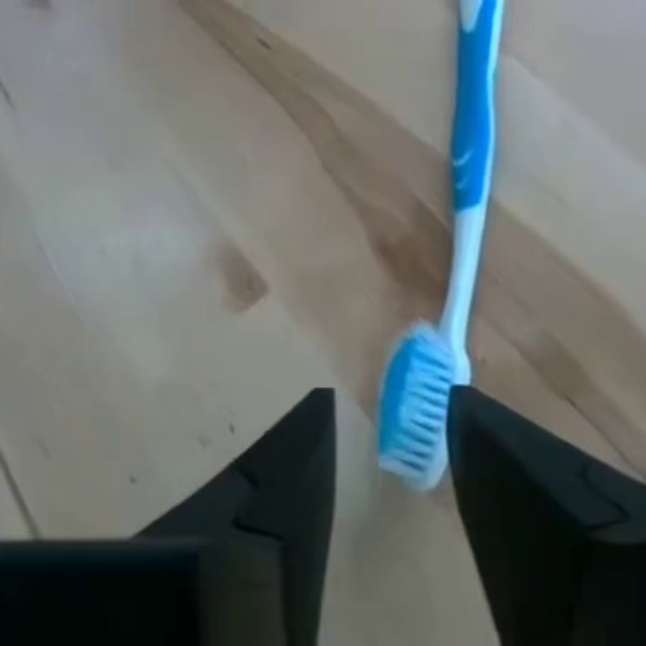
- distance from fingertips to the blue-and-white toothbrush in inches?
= 1.0
